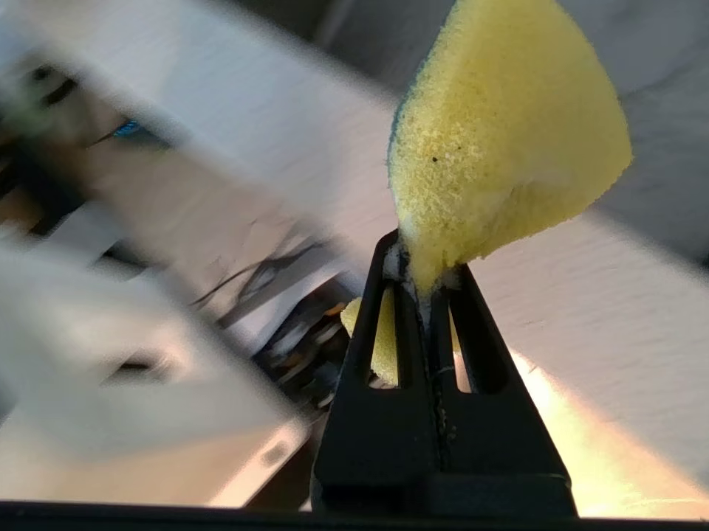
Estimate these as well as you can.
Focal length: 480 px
Depth estimate for point (622, 344), please. Answer in a sentence. -> In this image, the depth of point (622, 344) is roughly 10.9 inches.
Depth estimate for point (281, 58), please. Answer in a sentence. -> In this image, the depth of point (281, 58) is roughly 13.9 inches.
Depth estimate for point (382, 113), please. Answer in a sentence. -> In this image, the depth of point (382, 113) is roughly 12.9 inches.
